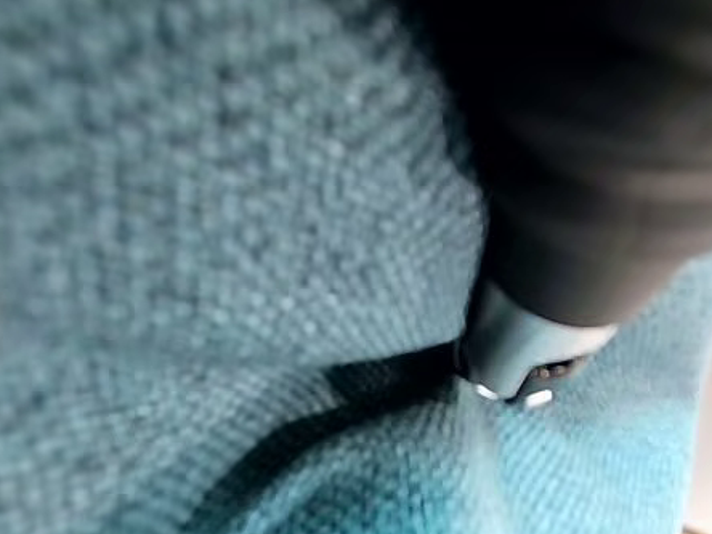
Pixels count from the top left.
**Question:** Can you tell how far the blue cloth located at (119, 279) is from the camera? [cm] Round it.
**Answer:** 5 cm

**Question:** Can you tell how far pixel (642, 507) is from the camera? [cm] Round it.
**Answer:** 10 cm

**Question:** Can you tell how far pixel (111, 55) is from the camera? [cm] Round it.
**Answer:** 5 cm

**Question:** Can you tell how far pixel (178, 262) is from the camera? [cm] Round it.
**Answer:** 5 cm

